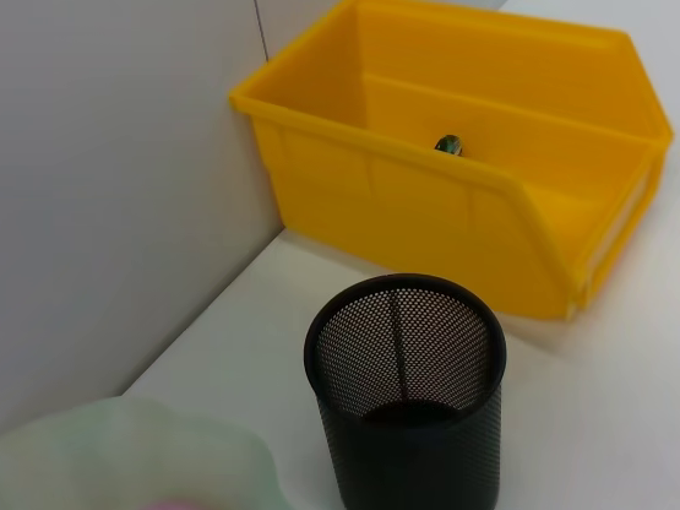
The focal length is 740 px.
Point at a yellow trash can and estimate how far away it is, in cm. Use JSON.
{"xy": [460, 184], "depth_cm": 38.4}
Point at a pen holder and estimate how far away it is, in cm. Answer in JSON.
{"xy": [404, 399], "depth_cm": 40.2}
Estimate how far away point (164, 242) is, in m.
0.448
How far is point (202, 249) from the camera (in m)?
0.479
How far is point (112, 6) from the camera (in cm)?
37.0
